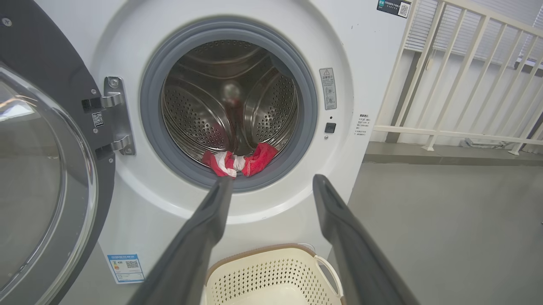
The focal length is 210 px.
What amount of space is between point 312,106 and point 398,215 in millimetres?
908

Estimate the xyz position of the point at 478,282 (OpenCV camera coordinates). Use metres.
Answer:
(0.761, 0.443, 0.708)

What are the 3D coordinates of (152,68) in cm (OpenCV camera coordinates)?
(-19.4, -15.4, 33.1)

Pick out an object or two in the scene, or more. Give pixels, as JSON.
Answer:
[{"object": "washing machine door", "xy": [38, 178]}]

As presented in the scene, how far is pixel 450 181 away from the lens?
4.853 feet

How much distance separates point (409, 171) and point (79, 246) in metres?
1.804

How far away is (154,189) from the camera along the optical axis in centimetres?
43.9

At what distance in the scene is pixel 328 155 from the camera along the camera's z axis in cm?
45.5

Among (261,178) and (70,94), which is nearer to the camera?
(70,94)

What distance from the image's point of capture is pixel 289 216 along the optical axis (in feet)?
1.645

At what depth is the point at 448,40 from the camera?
125.4 centimetres

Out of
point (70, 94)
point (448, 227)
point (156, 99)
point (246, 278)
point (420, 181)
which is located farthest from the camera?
point (420, 181)

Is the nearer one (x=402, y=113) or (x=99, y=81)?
(x=99, y=81)

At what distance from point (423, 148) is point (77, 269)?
1.949 metres

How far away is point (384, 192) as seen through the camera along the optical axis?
120.1 centimetres

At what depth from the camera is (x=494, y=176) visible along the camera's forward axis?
5.284ft

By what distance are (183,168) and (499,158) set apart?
7.451ft

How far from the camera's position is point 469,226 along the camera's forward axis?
1.027 meters
